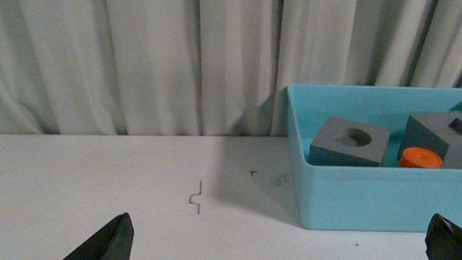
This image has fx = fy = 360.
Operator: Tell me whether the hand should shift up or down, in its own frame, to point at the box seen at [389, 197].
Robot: down
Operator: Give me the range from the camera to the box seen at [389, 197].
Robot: 0.426 metres
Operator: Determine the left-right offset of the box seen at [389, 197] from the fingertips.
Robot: 0.169 metres right
